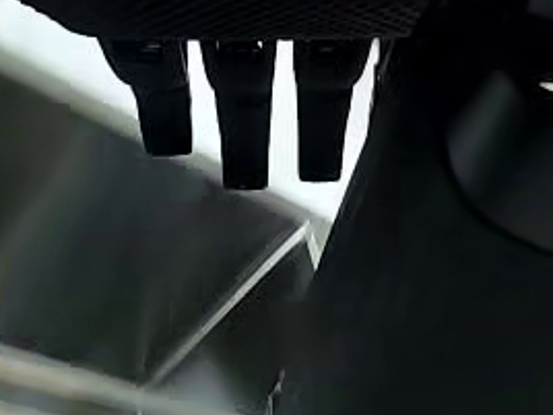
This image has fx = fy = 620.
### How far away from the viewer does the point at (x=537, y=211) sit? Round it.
about 7cm

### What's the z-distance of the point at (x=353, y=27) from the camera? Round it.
about 8cm

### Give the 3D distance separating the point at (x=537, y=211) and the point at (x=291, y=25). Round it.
about 4cm

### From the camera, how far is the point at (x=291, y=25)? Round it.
about 8cm

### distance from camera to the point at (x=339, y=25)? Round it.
about 8cm

